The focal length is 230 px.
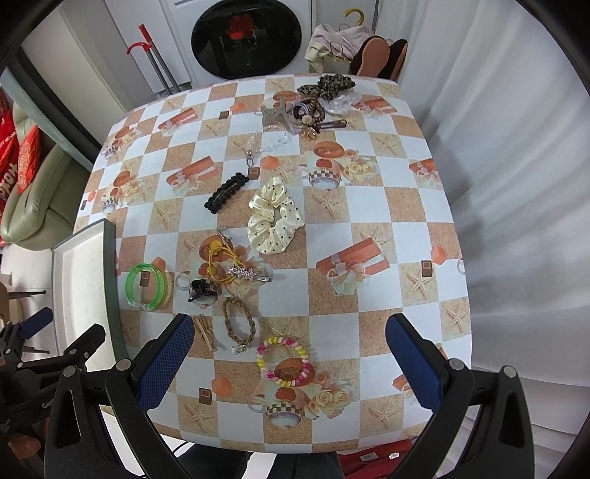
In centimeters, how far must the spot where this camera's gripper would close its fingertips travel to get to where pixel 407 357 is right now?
7.0

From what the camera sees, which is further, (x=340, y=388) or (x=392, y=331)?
(x=340, y=388)

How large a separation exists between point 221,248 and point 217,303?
0.079 meters

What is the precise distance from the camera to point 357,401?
0.251m

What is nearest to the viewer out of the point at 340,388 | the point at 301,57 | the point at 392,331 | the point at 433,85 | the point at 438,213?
the point at 392,331

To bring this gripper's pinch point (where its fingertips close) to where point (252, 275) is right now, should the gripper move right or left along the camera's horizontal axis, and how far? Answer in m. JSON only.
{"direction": "left", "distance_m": 0.050}

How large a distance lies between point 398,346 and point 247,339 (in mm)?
228

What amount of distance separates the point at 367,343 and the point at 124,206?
0.484 metres

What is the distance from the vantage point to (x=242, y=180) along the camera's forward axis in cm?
34.6

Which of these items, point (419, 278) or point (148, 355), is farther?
point (419, 278)

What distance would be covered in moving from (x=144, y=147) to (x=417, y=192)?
56.0cm

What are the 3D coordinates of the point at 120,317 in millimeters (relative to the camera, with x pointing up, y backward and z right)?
(-112, -297, -288)

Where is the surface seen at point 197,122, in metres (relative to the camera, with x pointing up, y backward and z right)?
(0.275, -0.397, -0.194)

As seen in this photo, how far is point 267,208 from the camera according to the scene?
314mm

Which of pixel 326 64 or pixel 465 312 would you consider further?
pixel 326 64

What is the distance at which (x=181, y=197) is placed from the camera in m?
0.349

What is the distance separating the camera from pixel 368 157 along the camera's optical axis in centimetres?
35.4

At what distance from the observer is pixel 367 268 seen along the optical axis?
0.998 feet

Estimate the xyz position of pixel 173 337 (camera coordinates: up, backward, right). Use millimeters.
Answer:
(-38, -86, -51)

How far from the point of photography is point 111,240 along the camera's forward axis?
0.322m

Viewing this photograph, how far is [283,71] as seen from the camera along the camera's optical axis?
0.859m

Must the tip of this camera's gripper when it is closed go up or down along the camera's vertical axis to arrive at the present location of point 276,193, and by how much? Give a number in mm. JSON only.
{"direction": "up", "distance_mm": 115}

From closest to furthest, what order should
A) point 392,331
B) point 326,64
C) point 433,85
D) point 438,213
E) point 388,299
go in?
point 392,331, point 388,299, point 438,213, point 433,85, point 326,64

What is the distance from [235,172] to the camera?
356 mm

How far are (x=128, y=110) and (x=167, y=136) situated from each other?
0.657 m

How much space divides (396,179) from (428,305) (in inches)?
8.26

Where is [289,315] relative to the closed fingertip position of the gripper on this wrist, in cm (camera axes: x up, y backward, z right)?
(-4.7, -16.3, -0.1)
